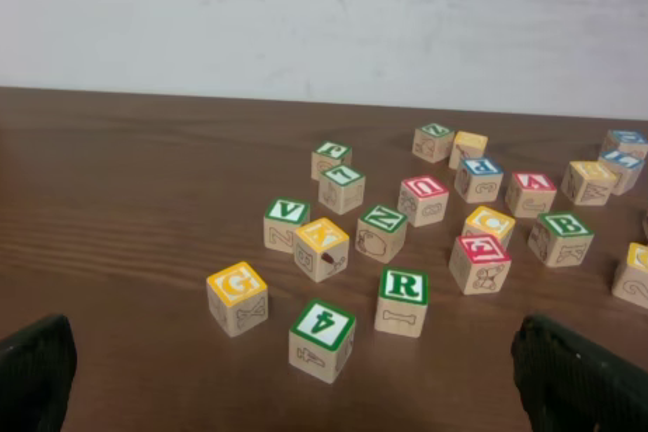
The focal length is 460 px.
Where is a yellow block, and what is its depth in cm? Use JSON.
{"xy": [236, 284], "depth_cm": 29.2}
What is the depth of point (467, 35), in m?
0.553
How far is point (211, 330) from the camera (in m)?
0.298
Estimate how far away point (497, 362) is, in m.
0.278
